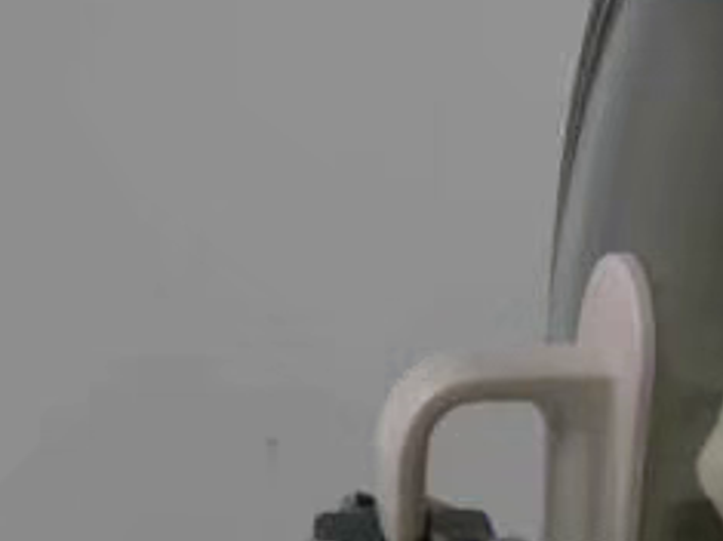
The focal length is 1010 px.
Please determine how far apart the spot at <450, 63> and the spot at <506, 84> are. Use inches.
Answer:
1.1
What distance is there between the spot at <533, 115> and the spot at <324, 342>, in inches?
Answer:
5.8
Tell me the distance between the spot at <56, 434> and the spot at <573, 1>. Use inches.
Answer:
12.8
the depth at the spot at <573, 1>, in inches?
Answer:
18.6
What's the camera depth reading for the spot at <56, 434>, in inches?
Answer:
19.5
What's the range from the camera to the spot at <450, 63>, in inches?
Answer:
18.7
